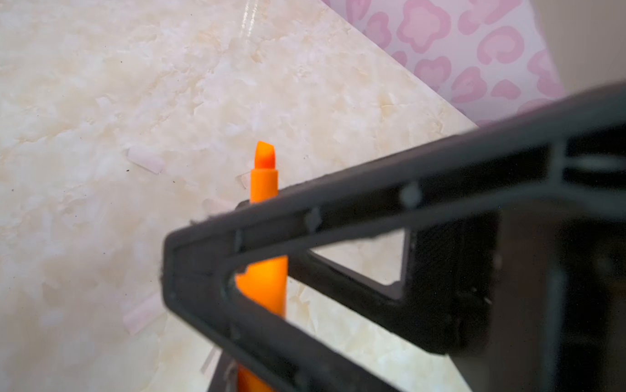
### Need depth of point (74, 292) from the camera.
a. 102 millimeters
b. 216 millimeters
b

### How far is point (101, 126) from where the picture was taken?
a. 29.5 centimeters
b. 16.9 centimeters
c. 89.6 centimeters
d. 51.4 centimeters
a

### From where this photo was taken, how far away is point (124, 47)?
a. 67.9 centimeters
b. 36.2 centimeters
b

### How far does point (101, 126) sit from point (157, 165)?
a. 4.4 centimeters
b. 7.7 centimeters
b

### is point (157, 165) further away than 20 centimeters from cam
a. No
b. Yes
b

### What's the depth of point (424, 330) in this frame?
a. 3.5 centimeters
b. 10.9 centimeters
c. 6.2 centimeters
b

